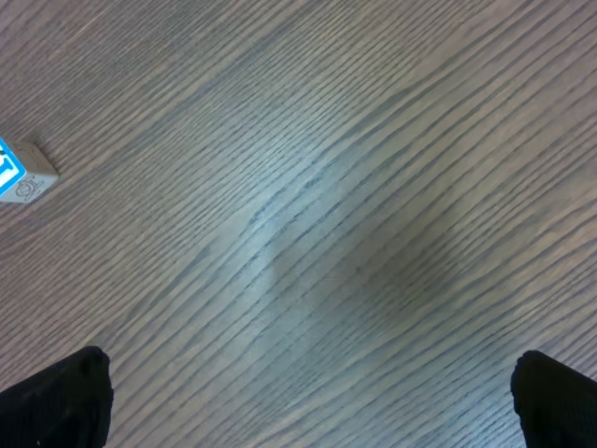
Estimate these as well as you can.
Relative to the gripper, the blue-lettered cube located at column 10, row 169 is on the left.
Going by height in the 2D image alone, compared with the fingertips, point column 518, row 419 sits lower.
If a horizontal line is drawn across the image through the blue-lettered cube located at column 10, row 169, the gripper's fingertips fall below it.
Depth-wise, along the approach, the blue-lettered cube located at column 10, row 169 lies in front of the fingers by 7 inches.
